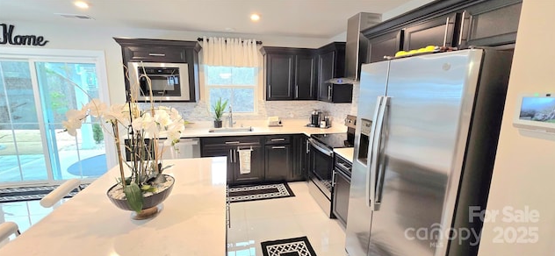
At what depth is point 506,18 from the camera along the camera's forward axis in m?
1.22

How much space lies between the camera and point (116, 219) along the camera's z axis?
1.21 metres

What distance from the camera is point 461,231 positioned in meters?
1.19

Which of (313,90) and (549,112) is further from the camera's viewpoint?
(313,90)

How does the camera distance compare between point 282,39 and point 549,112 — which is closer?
point 549,112

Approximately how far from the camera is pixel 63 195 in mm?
1439

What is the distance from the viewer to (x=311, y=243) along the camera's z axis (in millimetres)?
2288

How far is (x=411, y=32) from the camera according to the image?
1.88 meters

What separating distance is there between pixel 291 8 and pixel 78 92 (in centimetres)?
346

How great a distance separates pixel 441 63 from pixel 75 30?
4429mm

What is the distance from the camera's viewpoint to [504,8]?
48.4 inches

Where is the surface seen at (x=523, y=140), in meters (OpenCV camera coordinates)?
(0.92, 0.05, 0.87)

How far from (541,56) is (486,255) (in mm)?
846

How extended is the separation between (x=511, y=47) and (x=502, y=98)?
1.06 ft

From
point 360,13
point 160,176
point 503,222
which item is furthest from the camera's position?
point 360,13

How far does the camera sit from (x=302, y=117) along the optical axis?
419 cm

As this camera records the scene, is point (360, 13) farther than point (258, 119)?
No

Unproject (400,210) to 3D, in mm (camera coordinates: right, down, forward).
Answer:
(761, 511, 1440)

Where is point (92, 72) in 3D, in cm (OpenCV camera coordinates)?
(-280, -85, 356)

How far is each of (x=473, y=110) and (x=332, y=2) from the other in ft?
5.72

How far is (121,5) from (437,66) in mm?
2931

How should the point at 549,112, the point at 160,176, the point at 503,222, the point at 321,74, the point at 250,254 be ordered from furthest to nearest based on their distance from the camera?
the point at 321,74 > the point at 250,254 > the point at 160,176 > the point at 503,222 > the point at 549,112

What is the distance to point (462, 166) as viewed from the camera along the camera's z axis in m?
1.11
